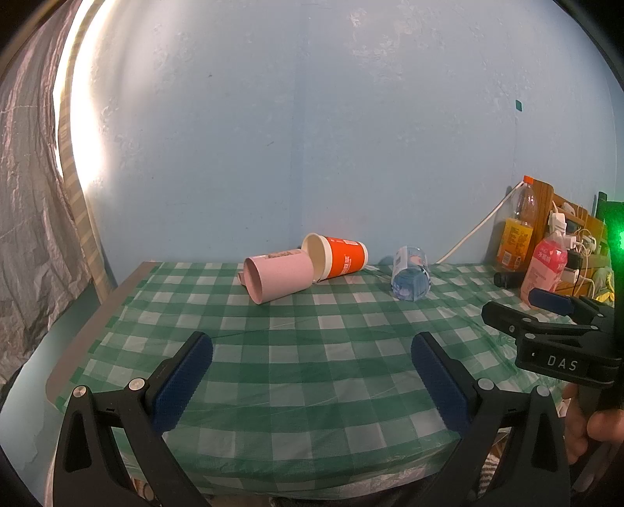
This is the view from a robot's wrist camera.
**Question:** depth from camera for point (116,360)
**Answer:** 21.8 centimeters.

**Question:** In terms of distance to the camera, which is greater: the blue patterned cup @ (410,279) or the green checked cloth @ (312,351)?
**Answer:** The blue patterned cup.

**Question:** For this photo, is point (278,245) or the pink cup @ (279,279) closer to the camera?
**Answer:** The pink cup @ (279,279).

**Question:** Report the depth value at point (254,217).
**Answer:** 45.7 centimeters.

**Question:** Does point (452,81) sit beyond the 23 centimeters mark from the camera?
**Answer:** Yes.

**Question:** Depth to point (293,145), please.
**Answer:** 40.3 centimeters.

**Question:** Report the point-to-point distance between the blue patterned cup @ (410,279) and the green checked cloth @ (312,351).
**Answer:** 20.6 centimeters.

